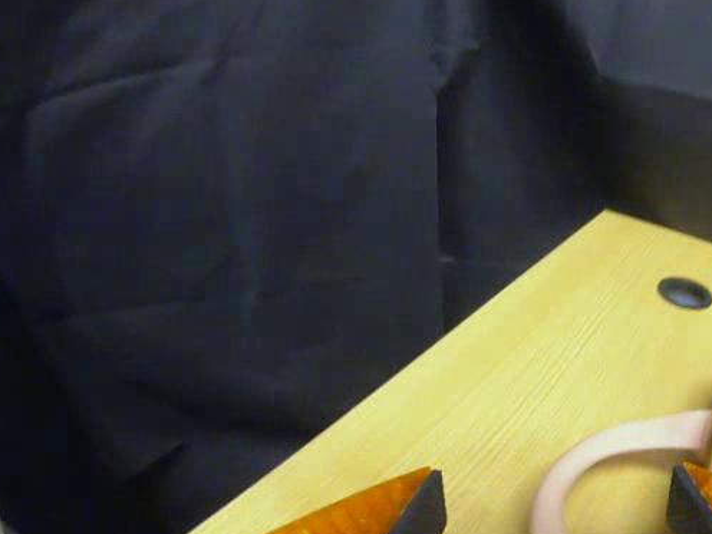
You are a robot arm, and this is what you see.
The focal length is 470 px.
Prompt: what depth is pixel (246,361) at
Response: Roughly 61.2cm.

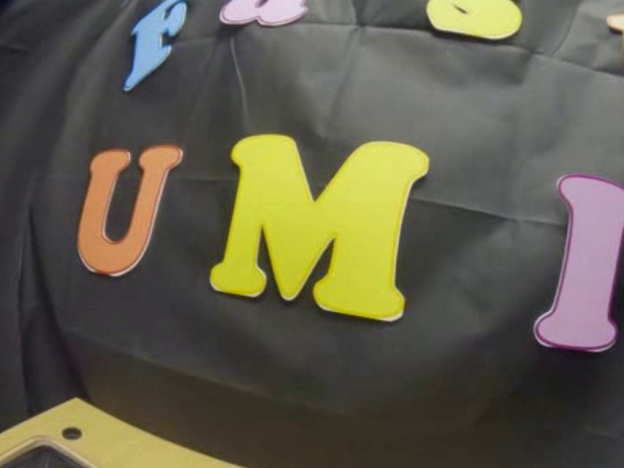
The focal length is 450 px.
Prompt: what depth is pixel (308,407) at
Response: Roughly 74.3cm.

